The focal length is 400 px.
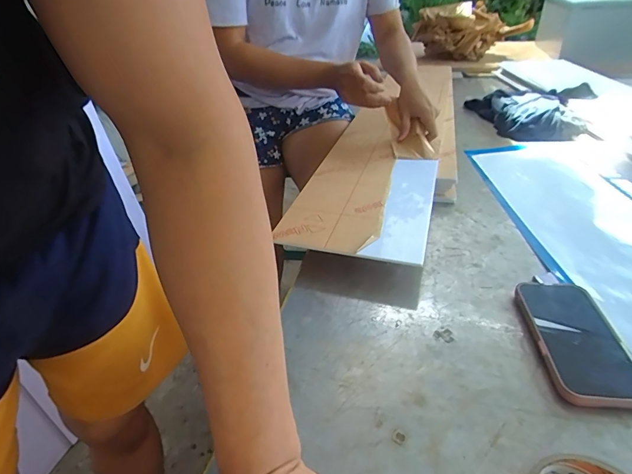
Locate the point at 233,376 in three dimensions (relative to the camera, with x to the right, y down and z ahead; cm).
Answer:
(-5.5, 9.2, 26.5)

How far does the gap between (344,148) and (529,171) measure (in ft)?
1.122

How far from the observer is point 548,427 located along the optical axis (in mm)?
350

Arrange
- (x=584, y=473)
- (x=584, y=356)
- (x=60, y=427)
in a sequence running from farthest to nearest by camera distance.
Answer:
(x=60, y=427), (x=584, y=356), (x=584, y=473)

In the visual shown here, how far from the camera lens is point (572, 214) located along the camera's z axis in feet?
2.020

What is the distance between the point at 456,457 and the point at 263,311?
0.660 ft

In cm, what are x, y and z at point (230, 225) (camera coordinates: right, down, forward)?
(-5.6, -0.7, 25.8)

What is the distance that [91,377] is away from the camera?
0.506 meters

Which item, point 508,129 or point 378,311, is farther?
point 508,129

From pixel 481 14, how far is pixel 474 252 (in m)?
1.246

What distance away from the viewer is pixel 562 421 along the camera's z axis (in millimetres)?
354

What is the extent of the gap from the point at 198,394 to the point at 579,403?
1107mm

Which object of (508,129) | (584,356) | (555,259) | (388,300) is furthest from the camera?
(508,129)

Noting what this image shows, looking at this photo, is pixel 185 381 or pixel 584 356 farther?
pixel 185 381

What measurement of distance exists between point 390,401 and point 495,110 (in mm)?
822

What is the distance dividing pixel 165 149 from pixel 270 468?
22.1 cm

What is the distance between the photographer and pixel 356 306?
473 millimetres

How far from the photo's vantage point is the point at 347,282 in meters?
0.500

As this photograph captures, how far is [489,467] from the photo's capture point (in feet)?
1.059

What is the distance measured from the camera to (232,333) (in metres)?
0.264

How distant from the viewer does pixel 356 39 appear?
907 mm

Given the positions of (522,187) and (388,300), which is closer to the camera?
(388,300)

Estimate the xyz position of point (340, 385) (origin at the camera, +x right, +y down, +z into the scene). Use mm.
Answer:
(23, 142, 389)
